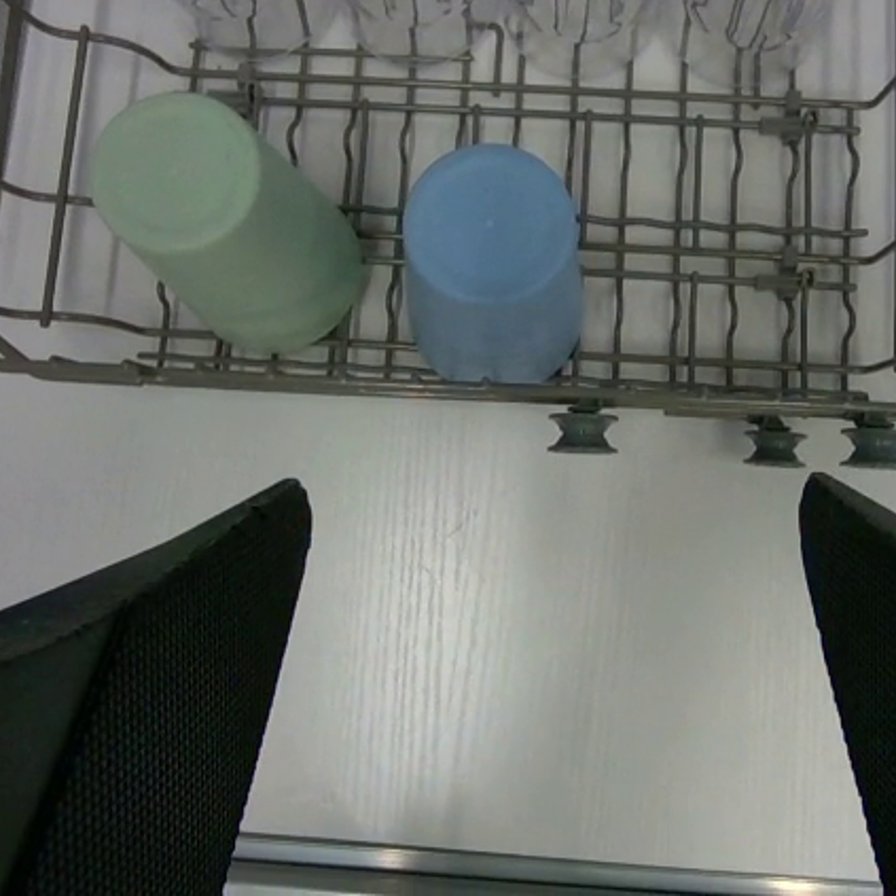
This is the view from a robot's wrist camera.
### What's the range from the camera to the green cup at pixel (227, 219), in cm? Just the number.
28.8

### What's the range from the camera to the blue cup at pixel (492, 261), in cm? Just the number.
28.7

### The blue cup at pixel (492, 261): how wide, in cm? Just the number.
6.1

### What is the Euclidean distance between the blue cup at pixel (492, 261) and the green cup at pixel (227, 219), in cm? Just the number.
9.4

